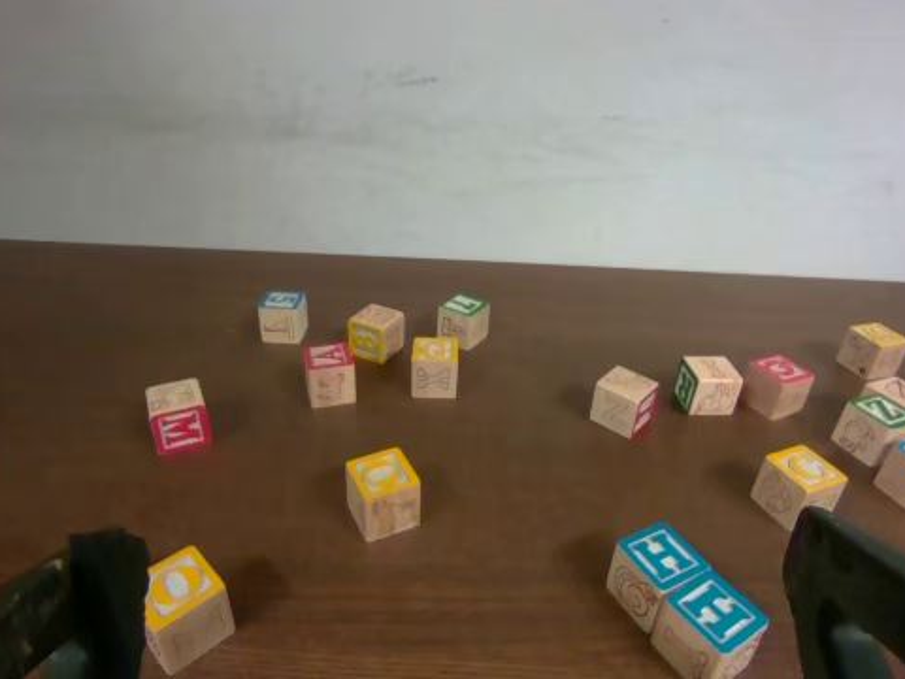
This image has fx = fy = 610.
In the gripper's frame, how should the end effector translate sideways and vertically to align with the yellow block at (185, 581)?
left: 0.108m, down: 0.127m
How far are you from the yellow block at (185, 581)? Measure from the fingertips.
0.201m
